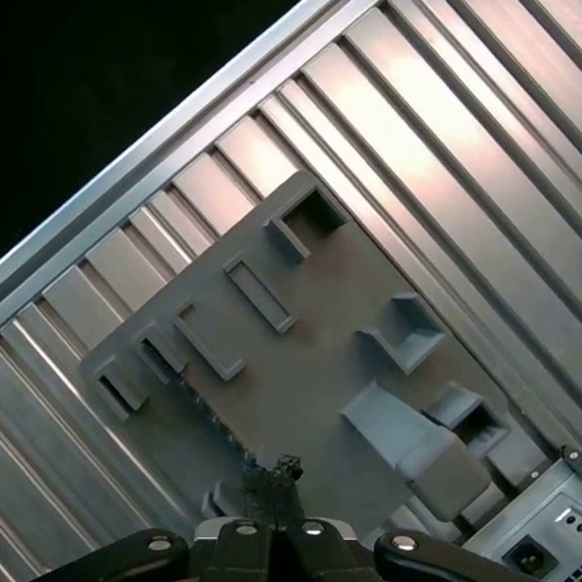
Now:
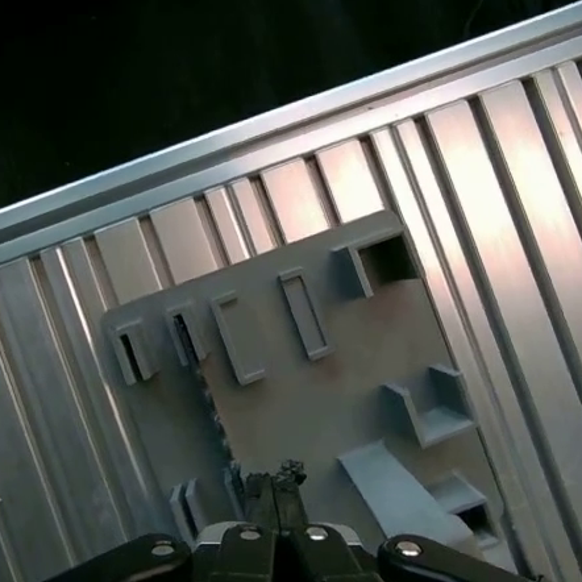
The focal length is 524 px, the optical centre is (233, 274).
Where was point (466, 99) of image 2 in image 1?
[334, 42]
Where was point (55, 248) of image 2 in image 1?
[12, 321]
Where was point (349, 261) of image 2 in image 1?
[279, 231]
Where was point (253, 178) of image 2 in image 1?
[168, 188]
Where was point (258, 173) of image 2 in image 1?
[171, 181]
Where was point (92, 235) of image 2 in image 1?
[41, 296]
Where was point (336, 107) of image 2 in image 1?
[218, 94]
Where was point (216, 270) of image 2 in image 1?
[166, 285]
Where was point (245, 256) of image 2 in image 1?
[187, 261]
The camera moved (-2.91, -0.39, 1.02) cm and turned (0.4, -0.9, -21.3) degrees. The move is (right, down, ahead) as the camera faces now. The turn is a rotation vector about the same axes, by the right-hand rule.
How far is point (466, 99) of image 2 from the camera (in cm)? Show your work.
In image 1: (334, 42)
Lens distortion: small
With the camera's turn undone = (334, 42) rotated by (-0.4, 0.9, 21.3) degrees = (419, 99)
Disparity in x = 419 - 466 = -47 px
Pixels from centre = 419 - 233 = 186 px
Depth = (focal length * move right - pixels from centre * move ahead) / disparity = (524 * (-2.91) - 186 * 1.02) / (-47) = (-1524.84 - 189.72) / (-47) = -1714.56 / (-47) = 36.5 cm
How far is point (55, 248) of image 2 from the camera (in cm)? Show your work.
In image 1: (12, 321)
Lens distortion: small
With the camera's turn undone = (12, 321) rotated by (-0.4, 0.9, 21.3) degrees = (19, 243)
Disparity in x = 19 - 55 = -36 px
Pixels from centre = 19 - 233 = -214 px
Depth = (focal length * move right - pixels from centre * move ahead) / disparity = (524 * (-2.91) - (-214) * 1.02) / (-36) = (-1524.84 - (-218.28)) / (-36) = -1306.56 / (-36) = 36.3 cm
